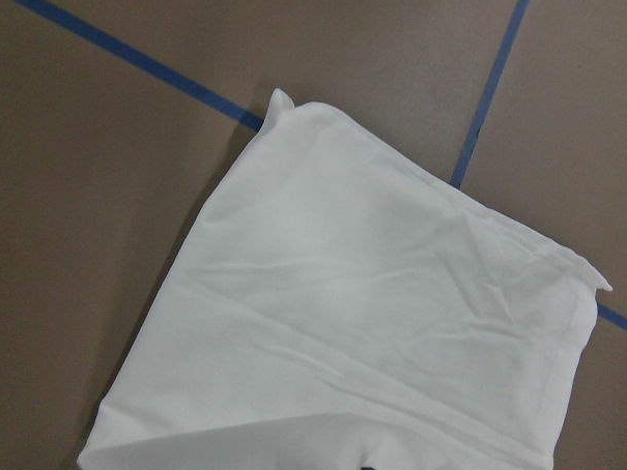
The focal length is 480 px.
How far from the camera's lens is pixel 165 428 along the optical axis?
0.31 metres

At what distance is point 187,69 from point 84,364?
203 mm

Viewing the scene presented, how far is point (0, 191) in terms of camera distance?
291 mm

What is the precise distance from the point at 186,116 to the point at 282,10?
10.6 cm

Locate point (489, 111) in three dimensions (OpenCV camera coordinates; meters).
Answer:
(0.144, -0.101, 0.394)

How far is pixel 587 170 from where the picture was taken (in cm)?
42.0

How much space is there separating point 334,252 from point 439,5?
8.56 inches

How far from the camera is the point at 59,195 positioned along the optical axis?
0.30 metres

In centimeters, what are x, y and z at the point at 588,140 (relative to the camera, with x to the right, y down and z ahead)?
(24.0, -8.3, 42.1)

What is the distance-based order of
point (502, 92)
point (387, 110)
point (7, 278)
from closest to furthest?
point (7, 278) → point (387, 110) → point (502, 92)

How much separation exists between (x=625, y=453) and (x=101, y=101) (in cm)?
50.8

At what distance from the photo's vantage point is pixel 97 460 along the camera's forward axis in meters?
0.29

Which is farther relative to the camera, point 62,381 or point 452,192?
point 452,192

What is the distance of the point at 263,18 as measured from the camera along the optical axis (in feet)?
1.13

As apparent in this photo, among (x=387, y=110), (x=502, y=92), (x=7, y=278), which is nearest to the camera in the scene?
(x=7, y=278)

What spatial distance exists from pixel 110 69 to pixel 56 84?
0.03 metres

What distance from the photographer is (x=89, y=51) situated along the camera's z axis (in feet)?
1.01

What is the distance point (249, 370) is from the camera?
325 millimetres

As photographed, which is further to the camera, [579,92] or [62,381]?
[579,92]

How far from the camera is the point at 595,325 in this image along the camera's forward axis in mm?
413

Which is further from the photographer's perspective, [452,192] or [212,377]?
[452,192]

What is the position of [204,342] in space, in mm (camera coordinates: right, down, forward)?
(-72, 71, 318)

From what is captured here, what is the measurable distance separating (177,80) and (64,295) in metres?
0.16
